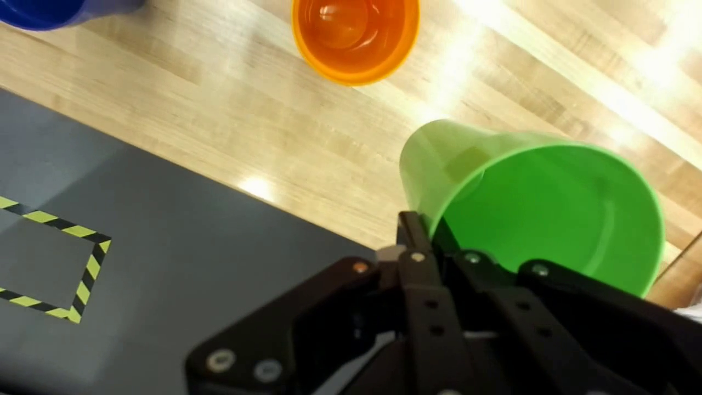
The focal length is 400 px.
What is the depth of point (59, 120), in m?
1.35
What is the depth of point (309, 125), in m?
0.48
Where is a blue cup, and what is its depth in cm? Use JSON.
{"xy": [35, 18], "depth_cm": 29.8}
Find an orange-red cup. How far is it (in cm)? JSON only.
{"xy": [354, 34], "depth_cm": 41.2}
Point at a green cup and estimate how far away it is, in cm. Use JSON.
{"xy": [537, 196], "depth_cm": 21.8}
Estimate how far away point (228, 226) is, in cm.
158.3
